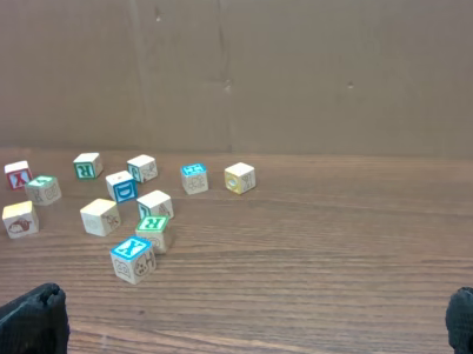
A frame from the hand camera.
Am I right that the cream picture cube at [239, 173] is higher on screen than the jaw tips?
Yes
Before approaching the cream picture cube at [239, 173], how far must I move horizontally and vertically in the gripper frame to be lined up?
Left: 3.8cm, down: 15.1cm
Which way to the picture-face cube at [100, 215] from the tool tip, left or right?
Left
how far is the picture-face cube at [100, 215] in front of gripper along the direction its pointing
29.8cm
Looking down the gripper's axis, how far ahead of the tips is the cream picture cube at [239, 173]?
39.2cm
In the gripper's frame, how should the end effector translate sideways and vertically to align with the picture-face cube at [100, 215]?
Left: 19.0cm, down: 16.0cm
